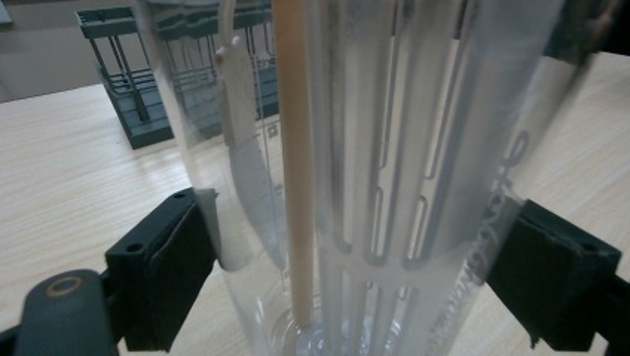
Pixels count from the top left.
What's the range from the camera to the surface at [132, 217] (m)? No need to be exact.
0.21 meters, roughly.

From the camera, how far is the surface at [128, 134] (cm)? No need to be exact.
Around 28 centimeters.

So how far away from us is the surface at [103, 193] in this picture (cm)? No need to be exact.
I'd estimate 23 centimeters.

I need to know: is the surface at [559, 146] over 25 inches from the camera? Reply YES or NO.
NO

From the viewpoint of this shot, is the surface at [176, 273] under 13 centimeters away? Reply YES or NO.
YES

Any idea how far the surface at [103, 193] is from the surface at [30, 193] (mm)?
Estimated: 55 millimeters.

